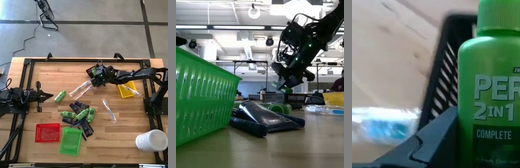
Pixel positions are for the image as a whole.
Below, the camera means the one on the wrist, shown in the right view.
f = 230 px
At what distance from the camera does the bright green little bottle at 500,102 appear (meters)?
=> 0.081m
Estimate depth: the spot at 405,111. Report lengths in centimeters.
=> 18.6cm
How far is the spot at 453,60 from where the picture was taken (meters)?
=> 0.160m
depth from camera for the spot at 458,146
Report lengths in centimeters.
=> 9.1cm
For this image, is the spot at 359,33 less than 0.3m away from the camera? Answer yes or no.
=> yes
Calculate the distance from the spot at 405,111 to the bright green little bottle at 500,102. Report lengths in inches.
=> 4.6in
